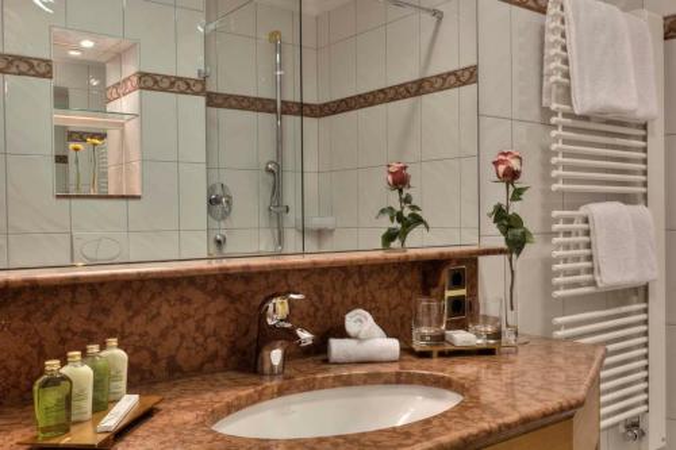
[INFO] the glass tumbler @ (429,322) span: 0.09 metres
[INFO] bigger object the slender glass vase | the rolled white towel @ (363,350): the slender glass vase
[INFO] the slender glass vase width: 0.03 metres
